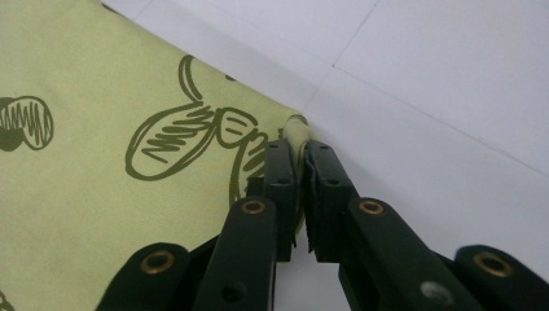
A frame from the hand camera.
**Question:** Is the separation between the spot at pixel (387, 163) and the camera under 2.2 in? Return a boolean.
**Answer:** False

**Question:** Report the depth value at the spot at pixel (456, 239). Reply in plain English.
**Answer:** The range from the camera to the spot at pixel (456, 239) is 126 mm.

